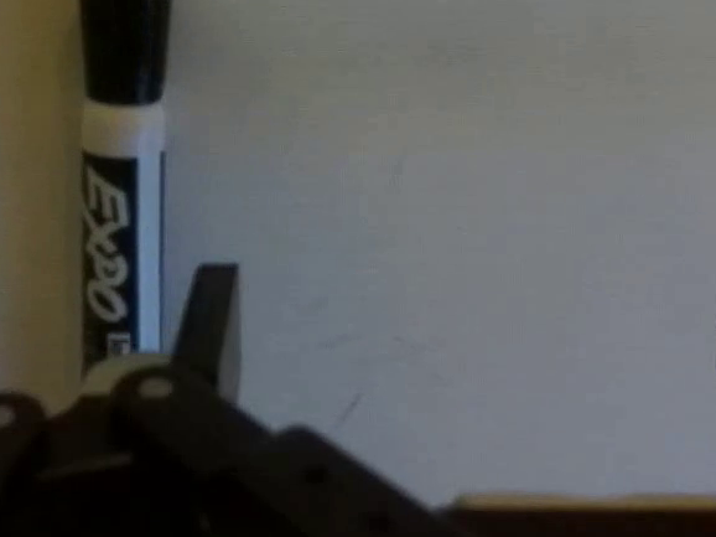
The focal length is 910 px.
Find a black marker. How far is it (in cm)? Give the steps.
Position in the image: (124, 1)
Edge pixels: (82, 162), (162, 162)
Size in the image = 162 − 82 = 80 px
Actual size ≈ 1.6 cm
Depth = focal length × actual size / size in the image = 910 × 1.6 / 80 = 18.2 cm
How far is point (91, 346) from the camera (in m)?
0.200
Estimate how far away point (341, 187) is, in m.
0.210
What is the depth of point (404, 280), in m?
0.221
